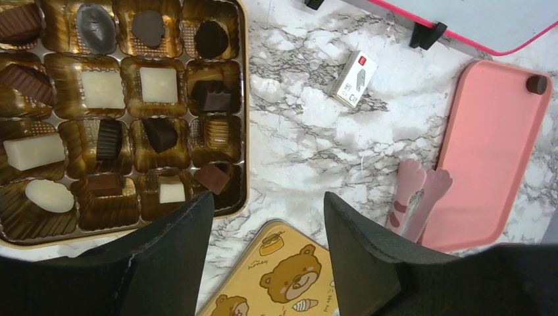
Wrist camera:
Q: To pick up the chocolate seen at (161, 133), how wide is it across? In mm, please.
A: 22 millimetres.
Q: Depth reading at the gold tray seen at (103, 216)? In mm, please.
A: 226 millimetres.
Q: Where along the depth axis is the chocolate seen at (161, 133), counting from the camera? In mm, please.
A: 236 millimetres.
